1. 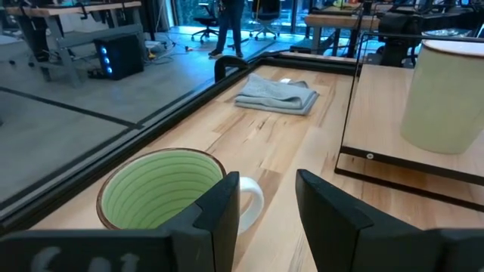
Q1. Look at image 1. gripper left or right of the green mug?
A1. Right.

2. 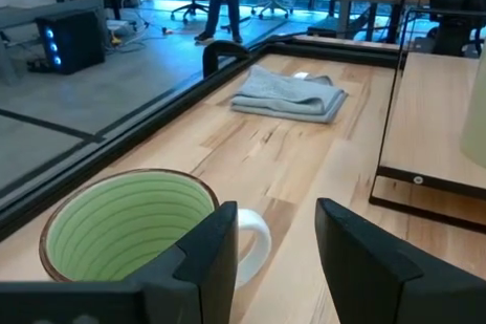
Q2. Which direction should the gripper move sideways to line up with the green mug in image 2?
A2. Left.

